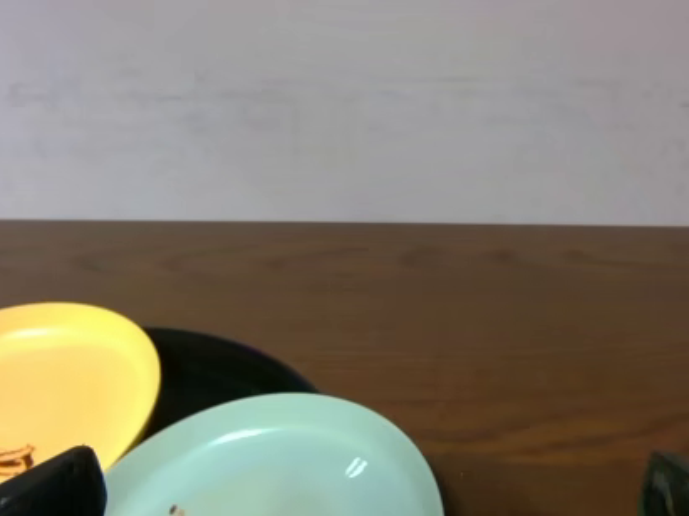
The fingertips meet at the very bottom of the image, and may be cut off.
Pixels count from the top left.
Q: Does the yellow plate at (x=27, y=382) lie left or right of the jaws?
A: Relative to my fingers, the yellow plate at (x=27, y=382) is on my left.
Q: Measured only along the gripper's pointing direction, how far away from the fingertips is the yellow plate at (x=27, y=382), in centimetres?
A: To be level with the yellow plate at (x=27, y=382), the gripper must still advance 20.8cm.
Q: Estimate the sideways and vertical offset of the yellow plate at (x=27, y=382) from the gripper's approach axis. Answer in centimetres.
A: To line the gripper up with the yellow plate at (x=27, y=382) in its own frame, it should move 20.9cm to the left and 11.4cm down.
